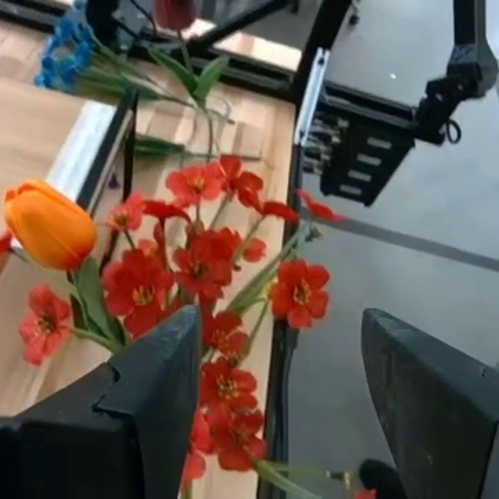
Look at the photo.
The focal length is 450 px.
### from the fingertips, is the orange tulip at (51, 226) under 7 cm away
A) No
B) Yes
A

